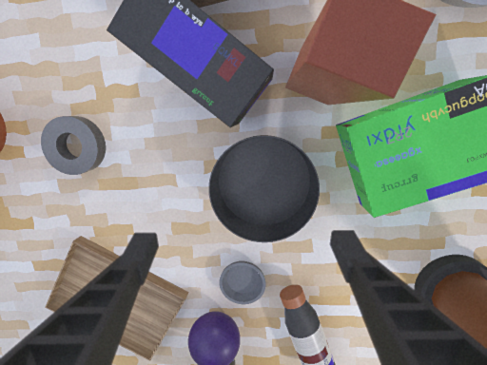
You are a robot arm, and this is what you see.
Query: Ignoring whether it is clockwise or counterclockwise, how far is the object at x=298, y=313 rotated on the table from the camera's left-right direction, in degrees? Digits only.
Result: 69
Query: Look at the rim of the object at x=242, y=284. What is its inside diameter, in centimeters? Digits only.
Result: 5
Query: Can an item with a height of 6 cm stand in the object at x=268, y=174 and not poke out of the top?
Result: no
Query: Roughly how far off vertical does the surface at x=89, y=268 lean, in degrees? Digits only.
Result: 90
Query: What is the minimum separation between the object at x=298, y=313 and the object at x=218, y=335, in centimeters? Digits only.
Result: 6
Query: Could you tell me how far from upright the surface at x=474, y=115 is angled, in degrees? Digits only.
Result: 90
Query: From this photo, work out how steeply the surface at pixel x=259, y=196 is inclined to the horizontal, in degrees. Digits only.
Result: 0
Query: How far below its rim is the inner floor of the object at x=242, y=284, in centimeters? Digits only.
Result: 1
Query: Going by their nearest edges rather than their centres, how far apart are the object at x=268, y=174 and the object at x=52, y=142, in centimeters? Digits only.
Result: 14
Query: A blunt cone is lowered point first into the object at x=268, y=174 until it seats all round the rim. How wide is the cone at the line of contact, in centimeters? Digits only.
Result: 11
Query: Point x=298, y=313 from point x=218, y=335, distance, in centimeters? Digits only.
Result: 10
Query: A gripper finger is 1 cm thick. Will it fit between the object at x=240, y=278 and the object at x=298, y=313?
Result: yes
